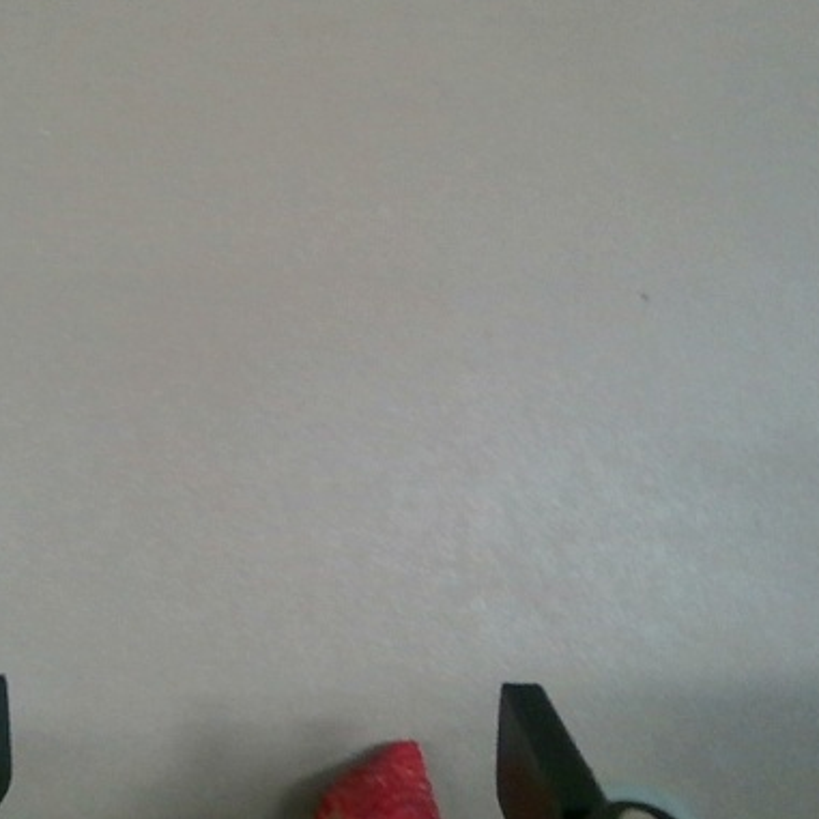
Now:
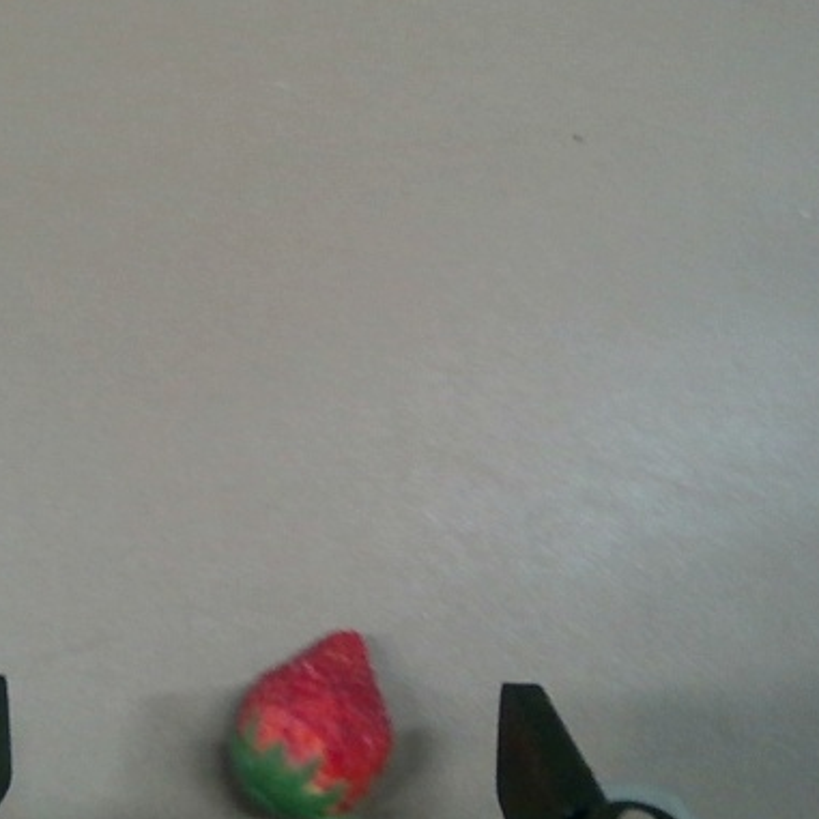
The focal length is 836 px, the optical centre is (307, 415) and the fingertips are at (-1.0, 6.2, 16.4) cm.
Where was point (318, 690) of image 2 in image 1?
[390, 806]
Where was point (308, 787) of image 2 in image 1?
out of view
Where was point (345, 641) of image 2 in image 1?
[407, 753]
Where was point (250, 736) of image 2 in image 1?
out of view
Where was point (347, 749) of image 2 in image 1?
out of view
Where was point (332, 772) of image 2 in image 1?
out of view
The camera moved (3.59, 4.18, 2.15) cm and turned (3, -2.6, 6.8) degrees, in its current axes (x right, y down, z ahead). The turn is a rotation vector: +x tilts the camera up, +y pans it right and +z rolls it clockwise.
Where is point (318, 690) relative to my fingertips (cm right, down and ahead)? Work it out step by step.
Same point in image 1: (390, 806)
Lens distortion: small
Without the rotation = (390, 806) rotated by (-3, 2.6, -6.8) degrees = (481, 848)
Parallax in x = 481 − 318 = 163 px
Pixels from centre = 481 − 307 = 174 px
Depth = (focal length × move right − pixels from centre × move ahead) ÷ parallax = (836 × 3.59 − 174 × 2.15) ÷ 163 = (3001.24 − 374.1) ÷ 163 = 2627.14 ÷ 163 = 16.1 cm
Right of the camera = (x − centre x) × depth ÷ focal length = (318 − 307) × 16.1 ÷ 836 = 0.2 cm
Down from the camera = (y − centre y) × depth ÷ focal length = (690 − 415) × 16.1 ÷ 836 = 5.3 cm
Offset = (right, down, depth) − fingertips = (0.2, 5.3, 16.1) − (-1.0, 6.2, 16.4) = (1.2, -0.9, -0.3) cm
Between the fingers? yes
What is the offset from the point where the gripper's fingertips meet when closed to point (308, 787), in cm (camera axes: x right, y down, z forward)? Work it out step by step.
Same point in image 1: out of view, so can't triangulate
Estimated depth ≈ 15.3 cm
Right of the camera = (x − centre x) × depth ÷ focal length = (308 − 307) × 15.3 ÷ 836 = 0.0 cm
Down from the camera = (y − centre y) × depth ÷ focal length = (787 − 415) × 15.3 ÷ 836 = 6.8 cm
Offset = (right, down, depth) − fingertips = (0.0, 6.8, 15.3) − (-1.0, 6.2, 16.4) = (1.0, 0.6, -1.1) cm
Between the fingers? yes
